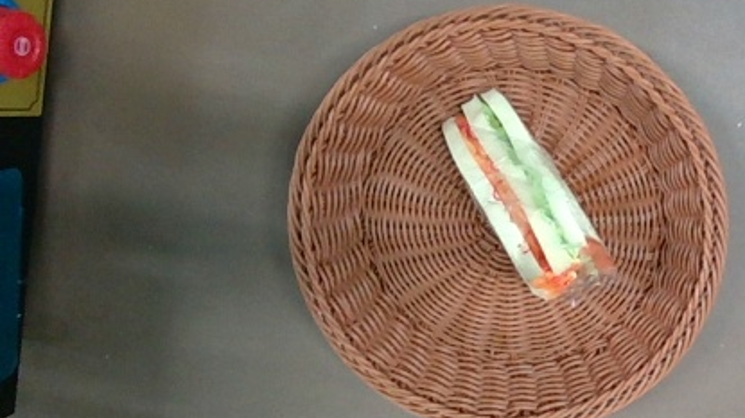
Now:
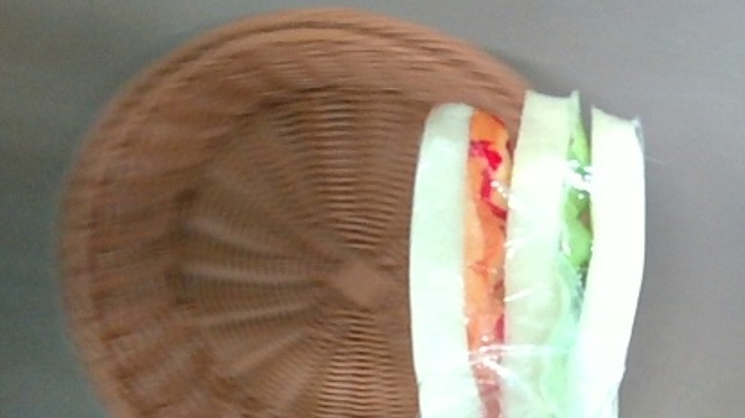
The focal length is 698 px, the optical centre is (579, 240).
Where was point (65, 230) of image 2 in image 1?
[296, 177]
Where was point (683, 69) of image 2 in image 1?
out of view
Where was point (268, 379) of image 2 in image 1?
[430, 305]
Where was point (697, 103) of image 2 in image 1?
out of view
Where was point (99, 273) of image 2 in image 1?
[315, 213]
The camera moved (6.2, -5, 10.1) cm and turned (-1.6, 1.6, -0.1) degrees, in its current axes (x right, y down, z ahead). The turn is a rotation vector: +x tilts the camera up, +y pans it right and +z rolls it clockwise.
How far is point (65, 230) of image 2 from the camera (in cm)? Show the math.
Match in image 1: (296, 177)
Lens distortion: small
With the camera's turn undone = (296, 177) rotated by (1.6, -1.6, 0.1) degrees = (272, 156)
Shift in x = 272 - 65 = 207 px
Pixels from centre = 272 - 579 = -307 px
Depth = (focal length * move right - pixels from centre * move ahead) / shift = (698 * 6.2 - (-307) * 10.1) / 207 = (4327.6 - (-3100.7)) / 207 = 7428.3 / 207 = 35.9 cm
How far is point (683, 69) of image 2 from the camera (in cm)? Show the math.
Match in image 1: out of view, so can't triangulate
Depth: about 38.9 cm
